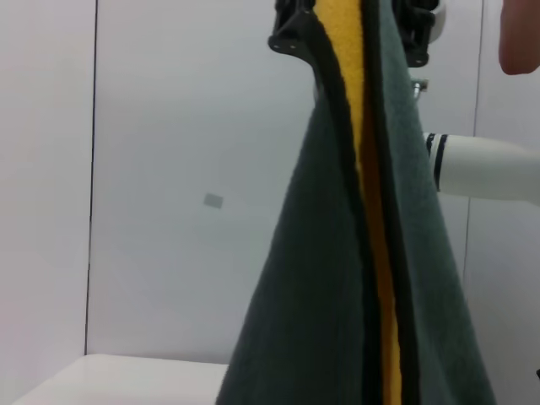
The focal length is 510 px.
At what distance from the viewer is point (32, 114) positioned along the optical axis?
0.666 m

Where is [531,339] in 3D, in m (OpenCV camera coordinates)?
(0.723, 0.365, 1.404)

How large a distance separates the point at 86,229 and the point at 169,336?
0.714ft

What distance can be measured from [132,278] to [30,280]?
17.7cm

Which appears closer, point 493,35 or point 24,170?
point 24,170

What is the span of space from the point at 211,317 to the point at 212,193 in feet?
0.665

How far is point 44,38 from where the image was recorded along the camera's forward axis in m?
0.687

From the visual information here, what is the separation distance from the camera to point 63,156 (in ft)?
2.450

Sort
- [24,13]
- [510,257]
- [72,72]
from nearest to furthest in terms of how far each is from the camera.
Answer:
[24,13] < [72,72] < [510,257]

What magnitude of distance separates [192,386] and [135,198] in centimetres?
30.4

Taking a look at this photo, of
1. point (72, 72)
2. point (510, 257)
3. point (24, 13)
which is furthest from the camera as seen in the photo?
point (510, 257)

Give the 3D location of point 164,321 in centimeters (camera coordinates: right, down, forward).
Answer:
(-16.1, 18.9, 83.7)

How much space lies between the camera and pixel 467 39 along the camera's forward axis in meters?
1.437

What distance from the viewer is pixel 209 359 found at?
32.99 inches

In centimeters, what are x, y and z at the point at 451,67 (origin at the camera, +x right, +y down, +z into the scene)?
(51.9, -38.3, 143.7)

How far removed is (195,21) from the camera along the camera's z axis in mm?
815

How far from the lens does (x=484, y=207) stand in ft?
4.676

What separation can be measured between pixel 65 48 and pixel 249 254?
1.348 feet

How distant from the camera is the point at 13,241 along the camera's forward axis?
0.645 metres

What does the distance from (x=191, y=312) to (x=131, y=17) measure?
47.8 centimetres

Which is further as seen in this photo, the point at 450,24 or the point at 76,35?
the point at 450,24

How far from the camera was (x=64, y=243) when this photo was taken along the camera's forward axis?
2.504ft

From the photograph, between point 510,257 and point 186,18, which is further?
point 510,257
